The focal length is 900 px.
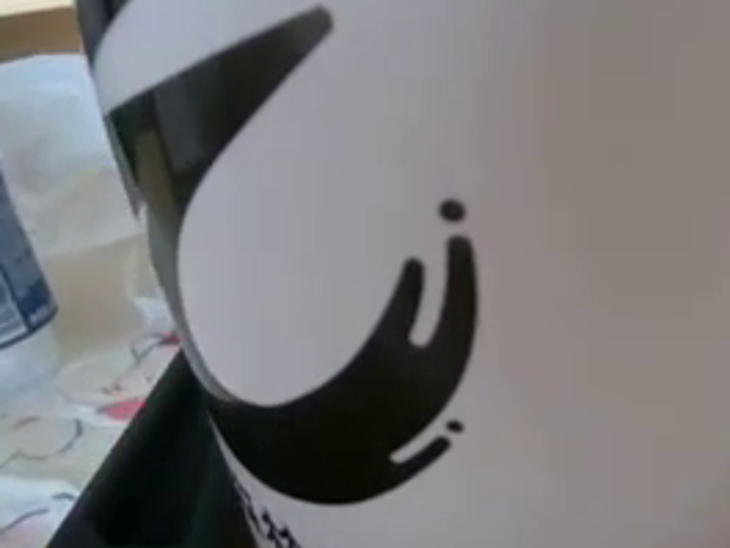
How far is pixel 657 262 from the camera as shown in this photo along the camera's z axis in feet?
0.172

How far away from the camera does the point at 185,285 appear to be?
6.9 centimetres

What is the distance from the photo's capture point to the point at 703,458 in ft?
0.194

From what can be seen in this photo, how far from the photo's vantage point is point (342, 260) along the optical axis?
2.29 inches

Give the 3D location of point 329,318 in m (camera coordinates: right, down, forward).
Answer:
(-0.002, 0.003, 0.061)

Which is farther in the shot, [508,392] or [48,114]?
[48,114]

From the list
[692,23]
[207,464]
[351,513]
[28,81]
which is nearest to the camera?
[692,23]

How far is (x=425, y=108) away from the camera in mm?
51

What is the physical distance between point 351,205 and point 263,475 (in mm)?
28

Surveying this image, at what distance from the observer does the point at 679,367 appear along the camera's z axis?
0.056 meters

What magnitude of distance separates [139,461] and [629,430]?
5.4 cm

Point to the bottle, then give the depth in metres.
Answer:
(538,254), 0.054 metres

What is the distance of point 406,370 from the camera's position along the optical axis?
60mm

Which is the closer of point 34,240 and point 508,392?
point 508,392

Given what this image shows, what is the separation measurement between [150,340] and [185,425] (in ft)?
1.242

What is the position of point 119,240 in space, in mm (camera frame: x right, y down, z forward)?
(-133, -18, 516)

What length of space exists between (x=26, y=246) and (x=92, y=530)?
0.390 metres

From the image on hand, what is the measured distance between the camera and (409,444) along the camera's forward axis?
0.063 meters
